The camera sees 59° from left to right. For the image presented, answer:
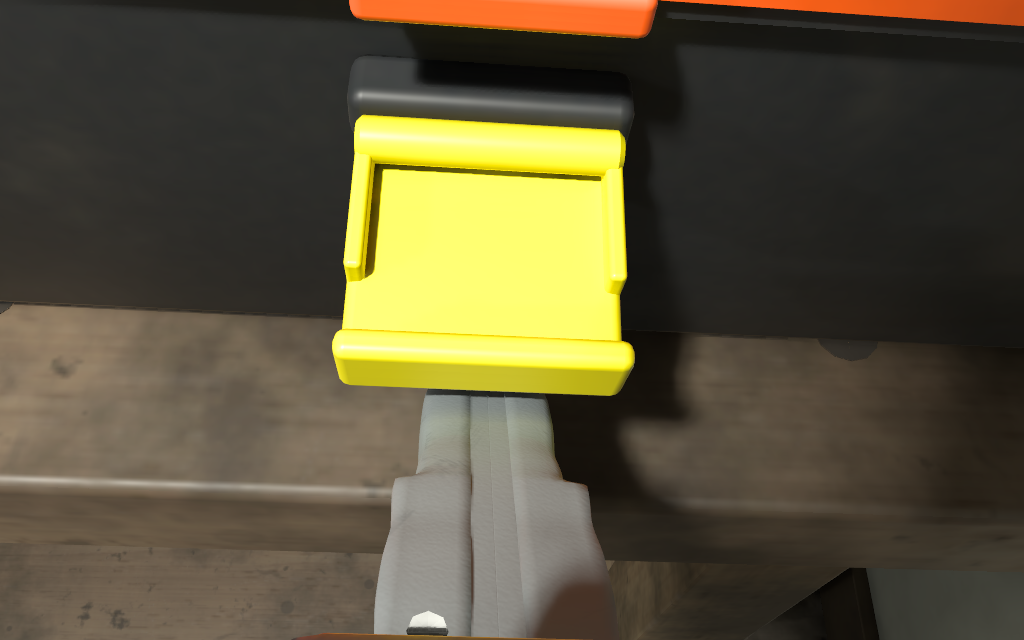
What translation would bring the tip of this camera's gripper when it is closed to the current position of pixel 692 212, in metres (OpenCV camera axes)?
(0.045, -0.042, 0.032)

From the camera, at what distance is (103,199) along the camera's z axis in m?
0.198

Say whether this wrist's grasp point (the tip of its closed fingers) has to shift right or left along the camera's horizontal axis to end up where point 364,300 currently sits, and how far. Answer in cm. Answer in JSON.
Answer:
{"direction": "left", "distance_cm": 1.9}

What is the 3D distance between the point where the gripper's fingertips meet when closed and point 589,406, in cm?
8.0

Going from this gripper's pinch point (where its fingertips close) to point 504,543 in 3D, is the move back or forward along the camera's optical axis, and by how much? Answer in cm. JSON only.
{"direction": "back", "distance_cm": 5.3}

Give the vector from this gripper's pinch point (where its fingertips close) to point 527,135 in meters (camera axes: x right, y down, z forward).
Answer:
(0.008, -0.050, -0.014)

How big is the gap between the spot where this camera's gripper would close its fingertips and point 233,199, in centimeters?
7.7

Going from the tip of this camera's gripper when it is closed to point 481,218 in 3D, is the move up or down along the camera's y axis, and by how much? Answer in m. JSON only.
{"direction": "up", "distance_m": 0.036}

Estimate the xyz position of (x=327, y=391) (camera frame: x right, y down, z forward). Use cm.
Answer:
(-4.9, 1.9, 24.0)

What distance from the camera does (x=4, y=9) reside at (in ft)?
0.492

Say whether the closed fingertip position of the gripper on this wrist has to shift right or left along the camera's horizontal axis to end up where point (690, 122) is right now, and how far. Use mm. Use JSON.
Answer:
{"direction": "right", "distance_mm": 39}

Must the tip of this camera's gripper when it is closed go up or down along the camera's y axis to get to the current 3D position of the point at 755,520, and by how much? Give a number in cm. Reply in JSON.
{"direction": "down", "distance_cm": 3.4}

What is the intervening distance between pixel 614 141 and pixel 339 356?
0.195 ft

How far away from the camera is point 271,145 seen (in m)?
0.181

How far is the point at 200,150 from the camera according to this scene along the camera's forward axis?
0.599 feet

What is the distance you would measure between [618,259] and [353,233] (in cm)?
4.3

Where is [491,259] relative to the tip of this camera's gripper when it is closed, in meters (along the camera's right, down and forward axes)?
(0.002, -0.029, -0.014)

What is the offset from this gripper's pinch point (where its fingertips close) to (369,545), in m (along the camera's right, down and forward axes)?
(-0.035, 0.046, 0.091)

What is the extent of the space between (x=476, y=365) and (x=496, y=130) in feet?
0.140

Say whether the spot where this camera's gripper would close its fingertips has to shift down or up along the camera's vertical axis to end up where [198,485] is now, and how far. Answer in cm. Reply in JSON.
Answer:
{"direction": "down", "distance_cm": 2.2}
